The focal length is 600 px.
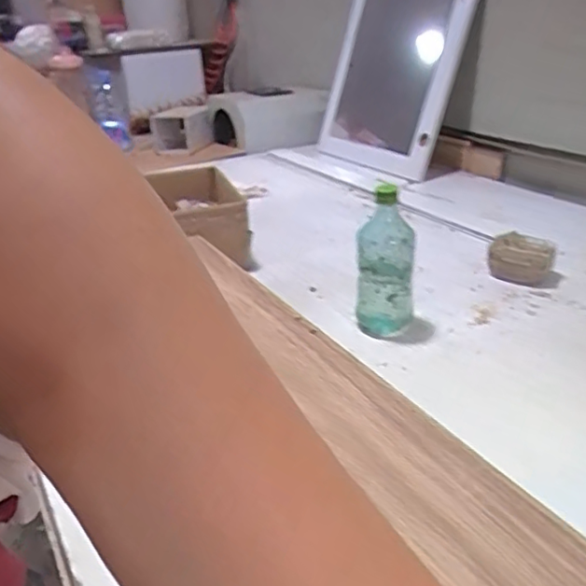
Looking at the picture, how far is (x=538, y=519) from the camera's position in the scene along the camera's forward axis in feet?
1.286

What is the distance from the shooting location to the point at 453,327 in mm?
867

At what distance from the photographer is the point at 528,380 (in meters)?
0.733

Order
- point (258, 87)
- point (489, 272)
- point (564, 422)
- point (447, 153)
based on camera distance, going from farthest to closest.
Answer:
point (258, 87) → point (447, 153) → point (489, 272) → point (564, 422)

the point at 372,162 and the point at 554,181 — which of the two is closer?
the point at 554,181

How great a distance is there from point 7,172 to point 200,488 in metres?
0.096

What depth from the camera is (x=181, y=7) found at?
8.572 ft

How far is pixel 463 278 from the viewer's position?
3.292 ft

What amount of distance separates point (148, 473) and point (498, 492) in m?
0.340

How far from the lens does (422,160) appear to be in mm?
1537

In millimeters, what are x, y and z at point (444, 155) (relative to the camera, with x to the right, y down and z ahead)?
(416, -378, 1643)

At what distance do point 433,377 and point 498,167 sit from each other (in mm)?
934

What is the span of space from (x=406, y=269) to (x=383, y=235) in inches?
2.27

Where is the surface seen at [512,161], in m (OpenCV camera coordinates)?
(0.524, -0.312, 1.427)

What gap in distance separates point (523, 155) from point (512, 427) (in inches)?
35.79

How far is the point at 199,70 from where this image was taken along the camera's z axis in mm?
2395

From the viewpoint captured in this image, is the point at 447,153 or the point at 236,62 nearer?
the point at 447,153

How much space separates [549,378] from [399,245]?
0.257m

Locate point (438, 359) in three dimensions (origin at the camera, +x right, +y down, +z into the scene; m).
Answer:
(0.186, 0.086, 0.770)

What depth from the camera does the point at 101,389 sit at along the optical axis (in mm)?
147

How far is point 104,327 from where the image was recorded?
15.1 cm

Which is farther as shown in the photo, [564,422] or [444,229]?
[444,229]

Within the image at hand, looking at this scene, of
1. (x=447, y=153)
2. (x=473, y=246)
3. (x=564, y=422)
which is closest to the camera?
(x=564, y=422)
